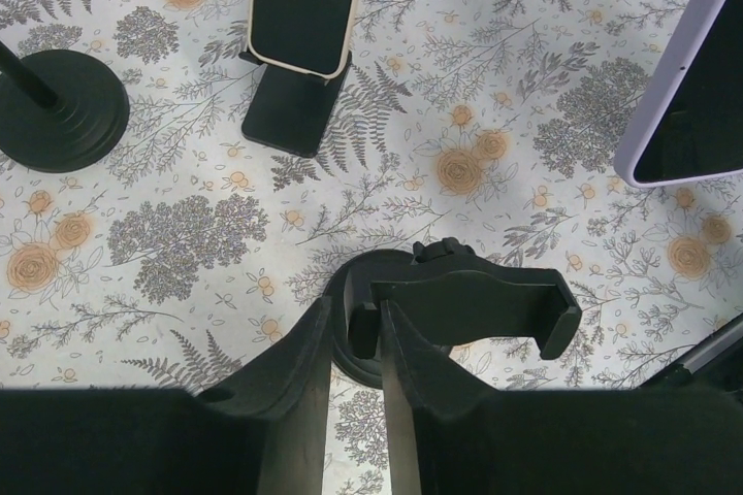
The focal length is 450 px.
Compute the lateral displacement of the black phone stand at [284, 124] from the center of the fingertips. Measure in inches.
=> Approximately 2.7 in left.
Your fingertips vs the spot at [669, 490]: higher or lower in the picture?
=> In the picture, the fingertips appear higher than the spot at [669, 490].
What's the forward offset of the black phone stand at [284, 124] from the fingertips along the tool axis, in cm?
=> Approximately 25.6 cm.
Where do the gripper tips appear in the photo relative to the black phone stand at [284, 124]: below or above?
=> In the photo, the gripper tips are below the black phone stand at [284, 124].
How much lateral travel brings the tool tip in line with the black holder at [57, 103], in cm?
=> Looks like 25.6 cm left.
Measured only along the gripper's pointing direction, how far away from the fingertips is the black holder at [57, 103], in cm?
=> Something like 25.0 cm.
